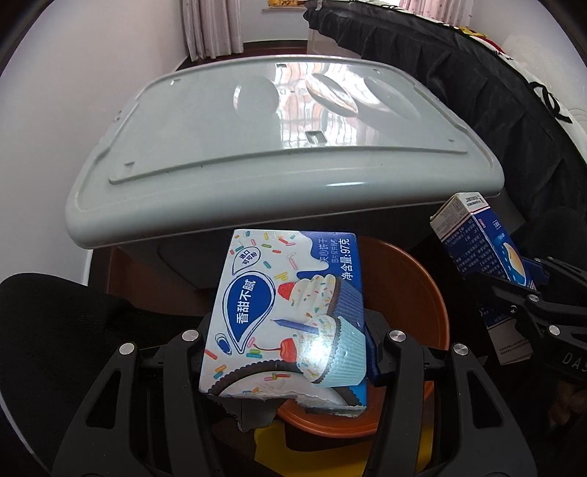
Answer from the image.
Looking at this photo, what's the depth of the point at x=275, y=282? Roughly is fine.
8 cm.
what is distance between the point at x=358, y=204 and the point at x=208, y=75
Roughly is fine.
42 cm.
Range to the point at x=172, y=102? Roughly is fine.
29 cm.
